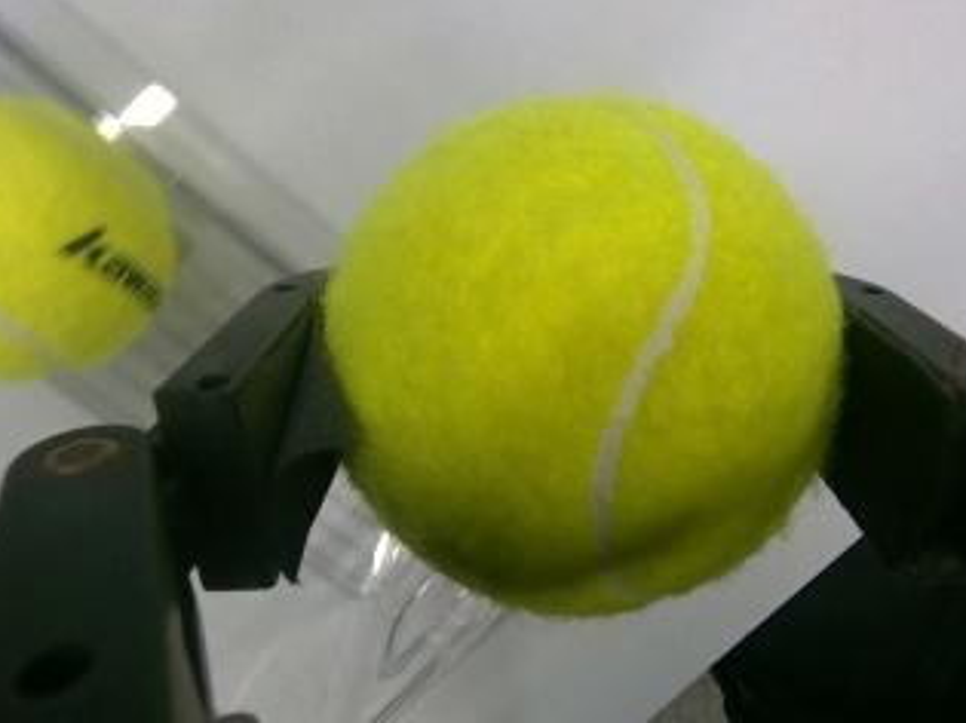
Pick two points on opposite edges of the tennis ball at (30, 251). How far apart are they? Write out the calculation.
True size ≈ 5.9 cm
Edge pixels: (30, 99), (30, 375)
Size in pixels = 375 - 99 = 276 px
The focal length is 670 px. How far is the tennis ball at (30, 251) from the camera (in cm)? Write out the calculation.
Distance = focal length × true size / size in pixels = 670 × 5.9 / 276 = 14.3 cm
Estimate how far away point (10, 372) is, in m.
0.144
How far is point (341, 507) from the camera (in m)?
0.225
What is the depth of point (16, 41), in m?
0.185
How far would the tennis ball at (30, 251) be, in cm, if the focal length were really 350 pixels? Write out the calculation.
Distance = focal length × true size / size in pixels = 350 × 5.9 / 276 = 7.5 cm
